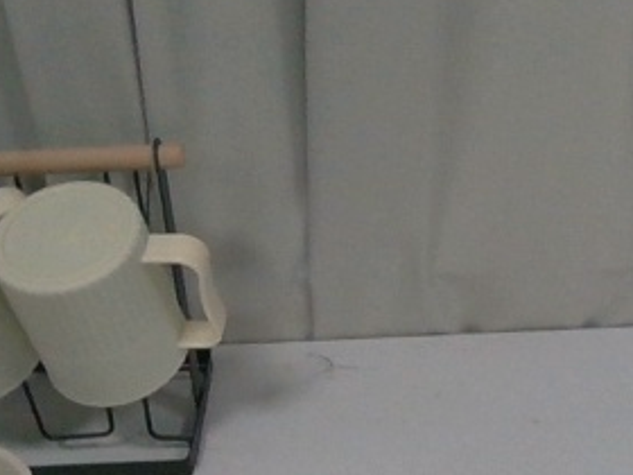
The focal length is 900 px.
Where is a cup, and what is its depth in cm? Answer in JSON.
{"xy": [77, 263], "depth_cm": 42.8}
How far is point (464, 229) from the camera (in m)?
0.60
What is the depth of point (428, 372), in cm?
62.7
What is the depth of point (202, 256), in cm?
44.7
